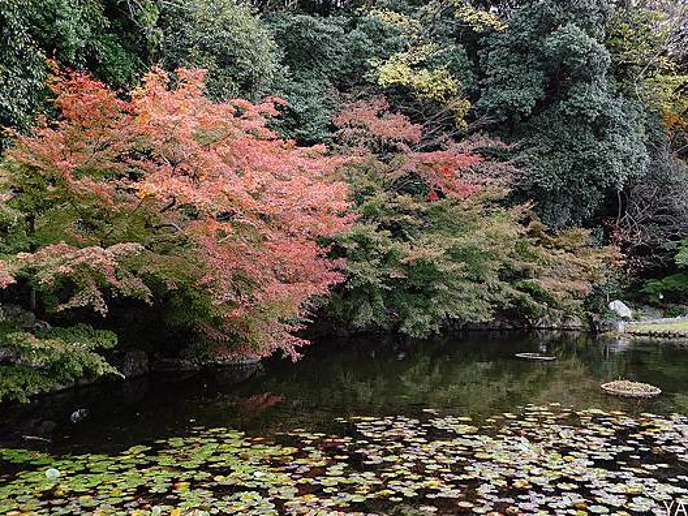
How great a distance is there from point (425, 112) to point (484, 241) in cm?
684

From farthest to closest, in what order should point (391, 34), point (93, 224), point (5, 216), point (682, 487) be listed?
1. point (391, 34)
2. point (93, 224)
3. point (5, 216)
4. point (682, 487)

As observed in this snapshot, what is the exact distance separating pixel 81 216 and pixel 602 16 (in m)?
18.2

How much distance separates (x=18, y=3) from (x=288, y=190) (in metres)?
5.63

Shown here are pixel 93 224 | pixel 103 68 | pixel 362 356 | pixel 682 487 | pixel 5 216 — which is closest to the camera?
pixel 682 487

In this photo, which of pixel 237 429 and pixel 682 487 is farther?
pixel 237 429

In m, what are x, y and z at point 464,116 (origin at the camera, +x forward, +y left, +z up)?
(21.75, -4.14, 4.85)

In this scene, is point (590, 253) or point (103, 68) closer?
point (103, 68)

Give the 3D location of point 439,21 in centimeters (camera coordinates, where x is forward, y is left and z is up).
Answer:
(2205, -333, 822)

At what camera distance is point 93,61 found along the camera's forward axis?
13.2m

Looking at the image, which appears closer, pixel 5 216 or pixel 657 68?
pixel 5 216

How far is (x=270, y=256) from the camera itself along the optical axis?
9757 mm

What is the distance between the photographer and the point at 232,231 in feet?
28.2

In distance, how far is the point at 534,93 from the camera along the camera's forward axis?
67.6 feet

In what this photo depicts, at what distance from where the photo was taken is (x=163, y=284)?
1011cm

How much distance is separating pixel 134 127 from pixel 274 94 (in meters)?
9.63

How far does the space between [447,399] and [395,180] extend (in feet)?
29.0

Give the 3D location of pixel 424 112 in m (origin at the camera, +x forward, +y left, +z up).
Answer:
(21.31, -2.69, 4.88)

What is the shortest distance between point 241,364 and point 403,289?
204 inches

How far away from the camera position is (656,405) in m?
9.46

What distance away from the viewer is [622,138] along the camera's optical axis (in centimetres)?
2106

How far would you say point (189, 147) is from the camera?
8.36 meters

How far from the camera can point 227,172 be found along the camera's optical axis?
8642mm
